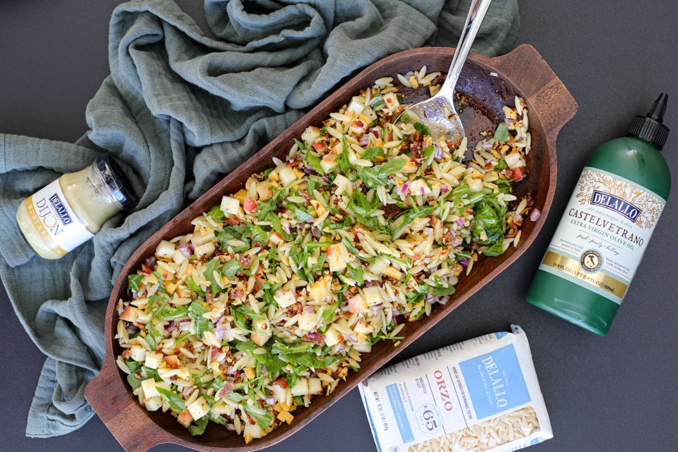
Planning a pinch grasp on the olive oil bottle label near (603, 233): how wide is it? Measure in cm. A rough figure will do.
7 centimeters

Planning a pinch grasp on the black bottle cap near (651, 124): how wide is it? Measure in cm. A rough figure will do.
3 centimeters

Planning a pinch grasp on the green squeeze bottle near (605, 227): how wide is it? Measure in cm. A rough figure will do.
7 centimeters

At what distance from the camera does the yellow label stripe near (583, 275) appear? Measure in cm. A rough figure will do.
53 centimeters

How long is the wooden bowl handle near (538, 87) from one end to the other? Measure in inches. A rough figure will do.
3 inches

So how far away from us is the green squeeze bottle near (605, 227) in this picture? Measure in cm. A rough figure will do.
52 centimeters

